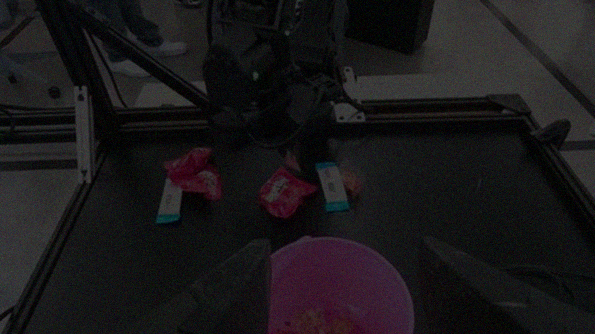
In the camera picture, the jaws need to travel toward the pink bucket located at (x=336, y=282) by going down.
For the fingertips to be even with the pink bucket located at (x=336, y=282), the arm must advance 10 inches.
